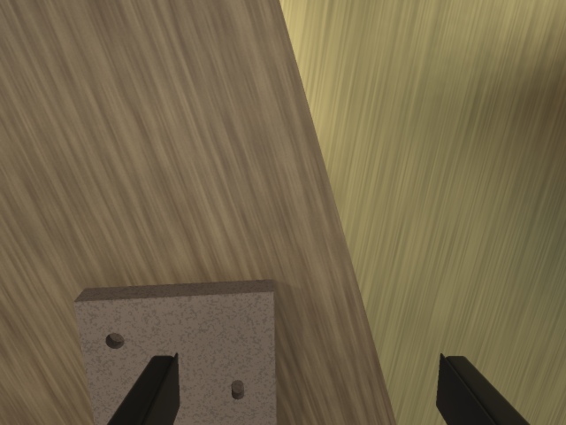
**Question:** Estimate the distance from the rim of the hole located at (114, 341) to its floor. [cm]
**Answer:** approx. 0.6 centimeters

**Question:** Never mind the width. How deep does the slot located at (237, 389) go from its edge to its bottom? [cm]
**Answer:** approx. 0.5 centimeters

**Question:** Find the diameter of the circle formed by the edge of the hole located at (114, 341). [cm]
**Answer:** approx. 0.9 centimeters

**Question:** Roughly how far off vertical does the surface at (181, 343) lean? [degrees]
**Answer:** approx. 90 degrees

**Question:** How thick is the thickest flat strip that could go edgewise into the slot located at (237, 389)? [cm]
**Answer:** approx. 0.7 centimeters

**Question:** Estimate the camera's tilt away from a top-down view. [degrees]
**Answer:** approx. 17 degrees

